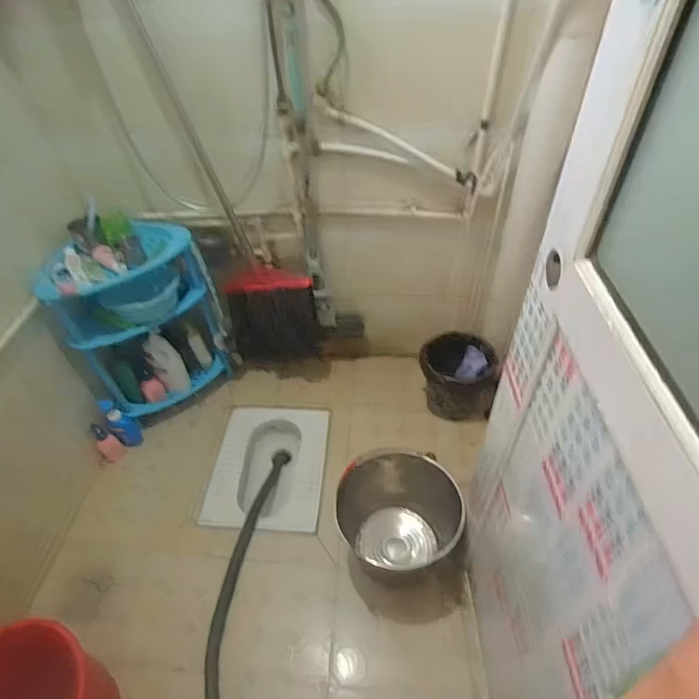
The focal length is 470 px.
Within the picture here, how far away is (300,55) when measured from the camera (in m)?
1.250

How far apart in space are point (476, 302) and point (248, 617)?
47.88 inches

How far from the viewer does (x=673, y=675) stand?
276 mm

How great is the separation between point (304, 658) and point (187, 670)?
30.2cm

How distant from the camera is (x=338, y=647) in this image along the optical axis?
121.0cm

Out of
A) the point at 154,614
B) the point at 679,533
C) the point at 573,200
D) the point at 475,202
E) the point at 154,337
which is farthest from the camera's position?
the point at 154,337

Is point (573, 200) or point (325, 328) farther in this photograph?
point (325, 328)

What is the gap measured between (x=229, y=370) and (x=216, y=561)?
2.561ft

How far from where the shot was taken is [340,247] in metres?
1.642

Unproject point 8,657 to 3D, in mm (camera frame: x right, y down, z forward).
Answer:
(-657, 593, 821)

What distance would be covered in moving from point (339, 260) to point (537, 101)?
0.739 m

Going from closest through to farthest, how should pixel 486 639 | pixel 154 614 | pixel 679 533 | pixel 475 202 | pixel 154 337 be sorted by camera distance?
pixel 679 533, pixel 486 639, pixel 154 614, pixel 475 202, pixel 154 337

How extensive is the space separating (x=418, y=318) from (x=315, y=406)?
1.688 feet

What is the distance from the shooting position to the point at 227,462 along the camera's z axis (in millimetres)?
1619

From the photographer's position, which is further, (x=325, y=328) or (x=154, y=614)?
(x=325, y=328)

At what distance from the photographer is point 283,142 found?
1.397m

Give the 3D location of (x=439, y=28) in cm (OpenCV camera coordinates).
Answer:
(21.9, -79.2, 122.4)

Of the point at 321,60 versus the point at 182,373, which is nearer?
the point at 321,60

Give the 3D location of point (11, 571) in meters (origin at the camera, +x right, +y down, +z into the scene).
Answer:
(-0.920, 0.604, 1.178)

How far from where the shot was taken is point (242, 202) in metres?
1.515

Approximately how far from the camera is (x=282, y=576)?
1.345m

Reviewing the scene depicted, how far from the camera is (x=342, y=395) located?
5.913ft

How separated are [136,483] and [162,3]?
4.600 ft
